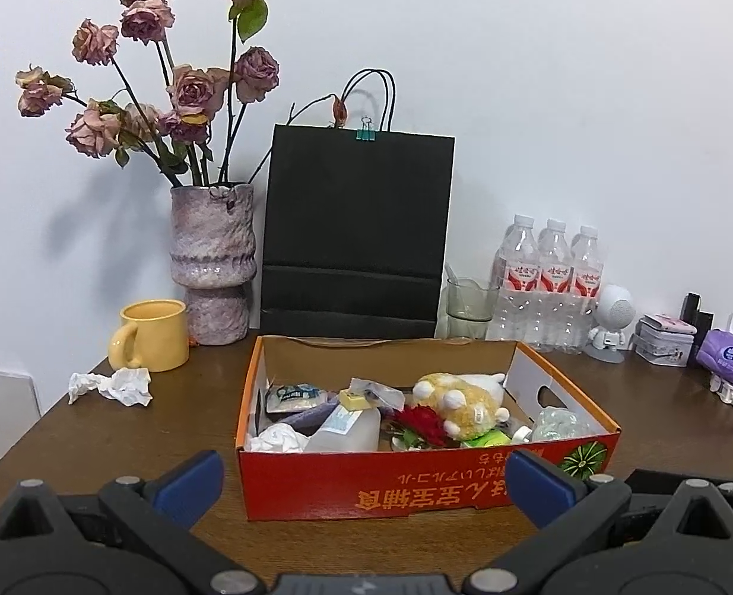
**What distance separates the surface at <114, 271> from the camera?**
28.3 in.

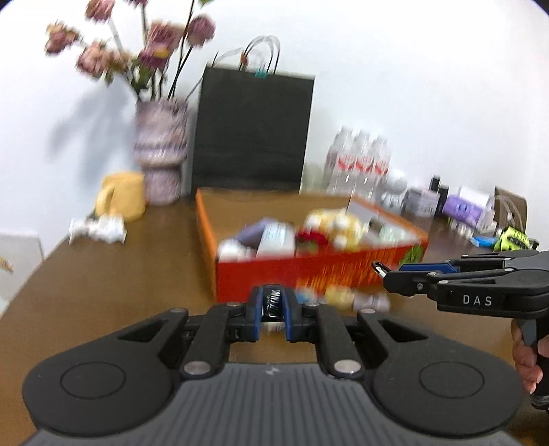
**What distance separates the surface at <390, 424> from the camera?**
1.4 in.

